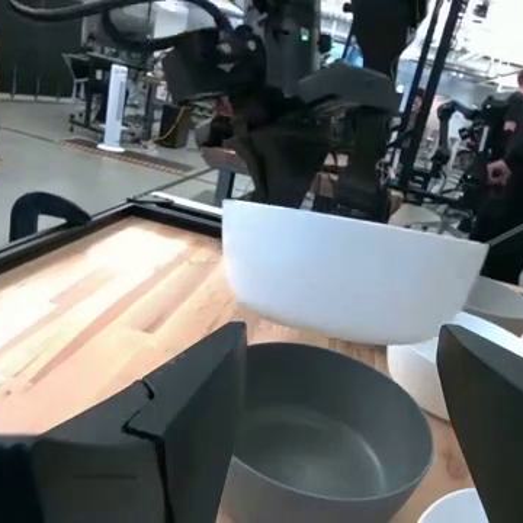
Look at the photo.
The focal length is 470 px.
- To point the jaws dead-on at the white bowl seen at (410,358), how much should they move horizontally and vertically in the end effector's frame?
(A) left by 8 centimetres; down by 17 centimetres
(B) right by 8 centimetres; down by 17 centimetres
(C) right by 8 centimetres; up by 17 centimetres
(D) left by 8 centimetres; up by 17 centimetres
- B
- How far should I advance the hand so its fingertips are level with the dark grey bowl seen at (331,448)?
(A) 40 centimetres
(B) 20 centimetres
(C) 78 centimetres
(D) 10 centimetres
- B
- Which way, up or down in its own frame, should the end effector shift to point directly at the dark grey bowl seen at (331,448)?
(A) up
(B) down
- B
